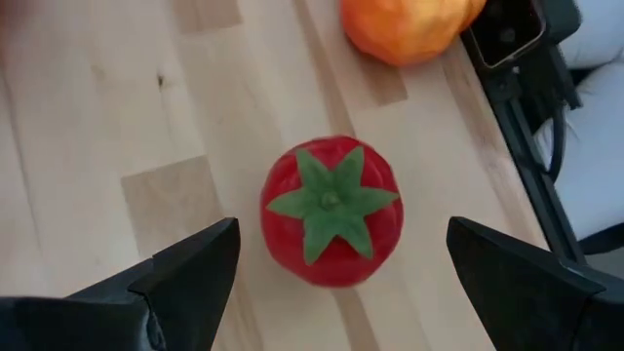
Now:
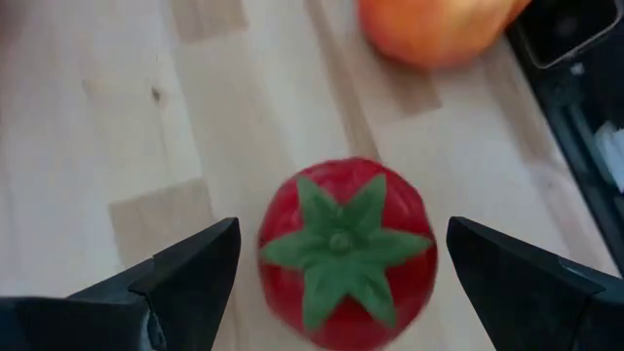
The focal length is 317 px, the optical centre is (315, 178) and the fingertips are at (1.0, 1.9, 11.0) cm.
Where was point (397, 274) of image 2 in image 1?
[373, 221]
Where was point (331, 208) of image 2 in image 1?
[322, 172]
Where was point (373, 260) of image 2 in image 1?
[355, 211]
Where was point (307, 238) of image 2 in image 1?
[304, 196]
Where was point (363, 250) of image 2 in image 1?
[347, 203]
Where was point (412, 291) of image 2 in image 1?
[385, 234]
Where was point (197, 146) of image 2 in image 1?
[199, 128]
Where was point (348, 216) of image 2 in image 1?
[335, 179]
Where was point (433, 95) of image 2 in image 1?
[401, 88]
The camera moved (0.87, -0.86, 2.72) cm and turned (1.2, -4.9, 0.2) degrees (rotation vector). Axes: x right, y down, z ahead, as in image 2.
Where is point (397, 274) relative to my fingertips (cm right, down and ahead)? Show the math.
Same point in image 1: (373, 221)
Lens distortion: small
Corrected for the turn = (373, 221) rotated by (-1.2, 4.9, -0.2) degrees = (402, 228)
Parallax in y = 228 - 274 = -46 px
Pixels from centre = 228 - 178 = 50 px
Depth = (focal length * move down - pixels from centre * move ahead) / parallax = (317 * (-0.86) - 50 * 2.72) / (-46) = (-272.62 - 136) / (-46) = -408.62 / (-46) = 8.9 cm
Right of the camera = (x - centre x) * depth / focal length = (397 - 315) * 8.9 / 317 = 2.3 cm
Down from the camera = (y - centre y) * depth / focal length = (274 - 178) * 8.9 / 317 = 2.7 cm
From the fingertips = (right, down, depth) - fingertips = (2.3, 2.7, 8.9) - (1.0, 1.9, 11.0) = (1.3, 0.8, -2.1) cm
Is that point where the fingertips would close? yes
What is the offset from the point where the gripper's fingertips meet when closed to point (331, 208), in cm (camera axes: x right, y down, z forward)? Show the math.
Same point in image 1: (322, 172)
Lens distortion: small
Corrected for the turn = (322, 172) rotated by (-1.2, 4.9, -0.2) degrees = (349, 179)
Parallax in y = 179 - 208 = -29 px
Pixels from centre = 179 - 178 = 1 px
Depth = (focal length * move down - pixels from centre * move ahead) / parallax = (317 * (-0.86) - 1 * 2.72) / (-29) = (-272.62 - 2.72) / (-29) = -275.34 / (-29) = 9.5 cm
Right of the camera = (x - centre x) * depth / focal length = (331 - 315) * 9.5 / 317 = 0.5 cm
Down from the camera = (y - centre y) * depth / focal length = (208 - 178) * 9.5 / 317 = 0.9 cm
From the fingertips = (right, down, depth) - fingertips = (0.5, 0.9, 9.5) - (1.0, 1.9, 11.0) = (-0.5, -1.0, -1.5) cm
Is that point where the fingertips would close? maybe
